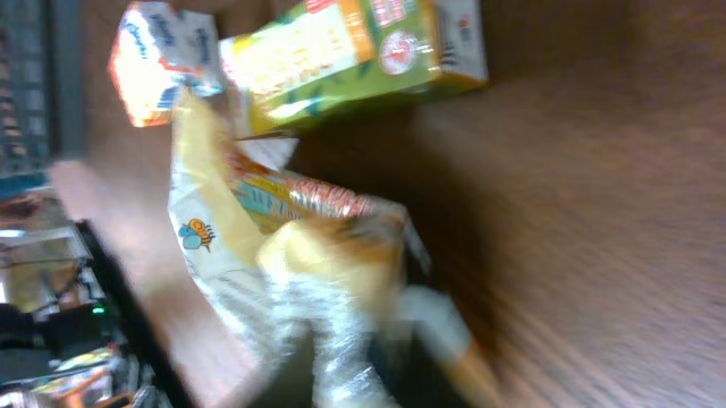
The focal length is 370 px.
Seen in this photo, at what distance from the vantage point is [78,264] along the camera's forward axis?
0.519 meters

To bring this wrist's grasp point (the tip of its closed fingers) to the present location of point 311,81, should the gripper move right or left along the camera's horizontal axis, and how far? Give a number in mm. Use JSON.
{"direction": "left", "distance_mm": 20}

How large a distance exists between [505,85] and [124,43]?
24.0cm

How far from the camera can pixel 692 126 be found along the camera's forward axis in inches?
4.35

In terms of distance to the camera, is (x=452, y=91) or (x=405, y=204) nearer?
(x=452, y=91)

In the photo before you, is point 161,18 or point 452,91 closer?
point 452,91

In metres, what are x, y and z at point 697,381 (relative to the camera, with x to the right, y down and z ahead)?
(0.108, 0.057, 0.117)

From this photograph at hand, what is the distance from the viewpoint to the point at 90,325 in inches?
18.21

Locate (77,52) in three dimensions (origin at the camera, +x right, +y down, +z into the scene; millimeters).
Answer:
(-376, -200, 486)

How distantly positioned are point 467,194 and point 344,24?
86 mm

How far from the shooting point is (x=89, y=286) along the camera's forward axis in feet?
1.616

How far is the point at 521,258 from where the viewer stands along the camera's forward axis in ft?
0.490

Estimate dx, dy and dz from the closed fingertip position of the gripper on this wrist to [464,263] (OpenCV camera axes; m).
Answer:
(0.048, -0.007, 0.072)

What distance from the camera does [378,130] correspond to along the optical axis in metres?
0.190

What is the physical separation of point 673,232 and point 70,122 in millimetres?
661

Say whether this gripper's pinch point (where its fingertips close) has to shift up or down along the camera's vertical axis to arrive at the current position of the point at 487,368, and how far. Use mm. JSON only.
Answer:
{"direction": "down", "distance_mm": 40}

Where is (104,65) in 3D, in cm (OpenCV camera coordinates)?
(-32.2, -17.4, 46.0)

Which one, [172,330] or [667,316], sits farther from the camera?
[172,330]

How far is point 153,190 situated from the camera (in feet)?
1.350

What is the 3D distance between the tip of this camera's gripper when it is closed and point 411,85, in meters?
0.084

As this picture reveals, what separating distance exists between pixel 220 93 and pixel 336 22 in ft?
0.537

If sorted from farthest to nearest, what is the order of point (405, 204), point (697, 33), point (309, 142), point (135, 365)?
point (135, 365) → point (309, 142) → point (405, 204) → point (697, 33)

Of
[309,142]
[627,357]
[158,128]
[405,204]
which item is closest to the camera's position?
[627,357]

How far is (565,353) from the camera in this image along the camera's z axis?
5.61 inches

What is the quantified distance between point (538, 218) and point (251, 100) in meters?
0.140

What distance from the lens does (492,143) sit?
0.152 metres

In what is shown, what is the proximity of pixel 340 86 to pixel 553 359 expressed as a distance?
5.42 inches
